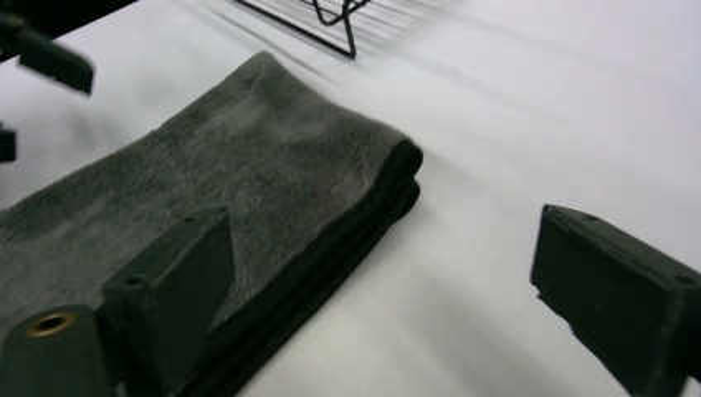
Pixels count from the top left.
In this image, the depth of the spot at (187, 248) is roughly 7.3 centimeters.
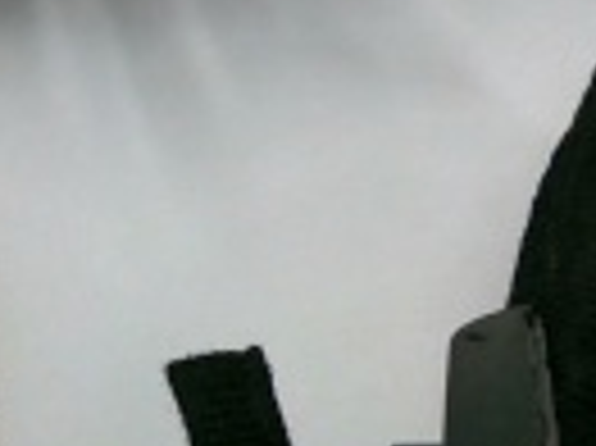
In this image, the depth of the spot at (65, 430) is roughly 18.8 centimeters.
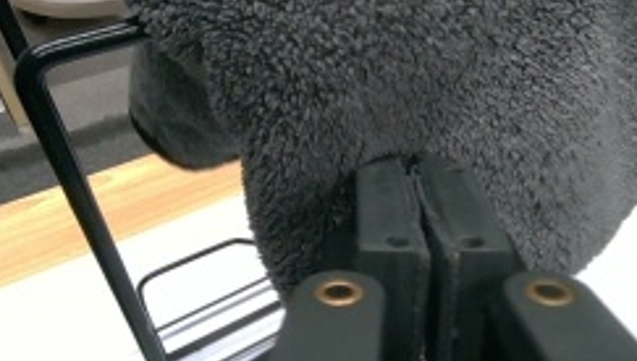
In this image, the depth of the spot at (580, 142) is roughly 11.9 centimeters.
